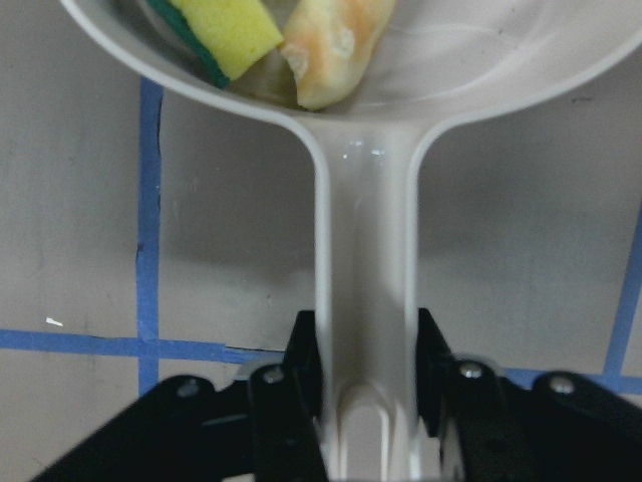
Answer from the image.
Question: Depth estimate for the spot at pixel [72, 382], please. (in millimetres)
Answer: 215 millimetres

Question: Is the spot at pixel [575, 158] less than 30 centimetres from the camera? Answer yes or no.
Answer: Yes

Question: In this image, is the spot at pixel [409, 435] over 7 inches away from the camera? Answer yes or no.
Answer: No

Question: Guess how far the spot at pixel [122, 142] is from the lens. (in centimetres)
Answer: 20.8 centimetres

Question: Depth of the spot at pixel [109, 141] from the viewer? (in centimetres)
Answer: 20.8 centimetres

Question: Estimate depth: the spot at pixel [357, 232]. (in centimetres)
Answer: 14.8 centimetres

